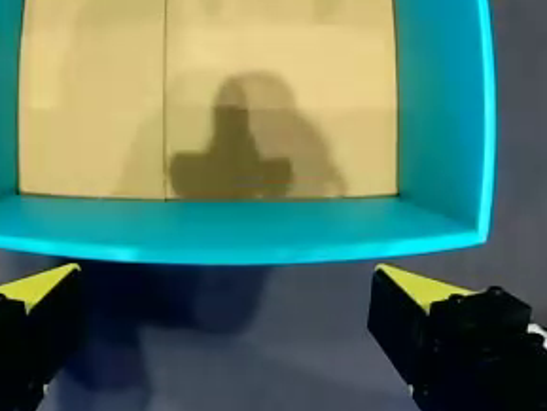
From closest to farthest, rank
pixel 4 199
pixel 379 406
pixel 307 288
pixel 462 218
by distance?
pixel 462 218 < pixel 4 199 < pixel 307 288 < pixel 379 406

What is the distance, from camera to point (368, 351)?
40.3 cm

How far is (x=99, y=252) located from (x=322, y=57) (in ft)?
0.80

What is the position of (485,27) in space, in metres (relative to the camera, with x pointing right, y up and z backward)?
(0.137, 0.103, -0.209)

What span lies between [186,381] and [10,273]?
0.21 m

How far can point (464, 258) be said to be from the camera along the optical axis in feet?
1.29

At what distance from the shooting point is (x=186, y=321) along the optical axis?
1.220ft

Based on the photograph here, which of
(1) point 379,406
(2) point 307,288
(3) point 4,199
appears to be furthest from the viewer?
(1) point 379,406

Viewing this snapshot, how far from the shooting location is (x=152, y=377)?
1.256 feet

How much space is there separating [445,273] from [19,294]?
1.302 feet

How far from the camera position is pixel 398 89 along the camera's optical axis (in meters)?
0.34

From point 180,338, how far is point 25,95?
276 mm

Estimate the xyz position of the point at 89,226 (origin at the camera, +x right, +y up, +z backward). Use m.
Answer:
(-0.120, -0.018, -0.247)

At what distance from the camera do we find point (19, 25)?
0.952 ft

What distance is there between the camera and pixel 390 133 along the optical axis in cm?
35.4

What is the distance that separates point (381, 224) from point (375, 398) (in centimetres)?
26.7

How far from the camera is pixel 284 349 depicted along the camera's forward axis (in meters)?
0.39

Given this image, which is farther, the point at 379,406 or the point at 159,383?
the point at 379,406

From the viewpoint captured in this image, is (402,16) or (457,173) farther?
(402,16)

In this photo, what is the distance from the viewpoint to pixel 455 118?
0.26 metres

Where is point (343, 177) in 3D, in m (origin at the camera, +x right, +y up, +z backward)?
(0.063, 0.024, -0.355)

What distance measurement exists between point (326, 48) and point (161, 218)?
20.1 centimetres

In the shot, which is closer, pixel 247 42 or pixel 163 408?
pixel 247 42
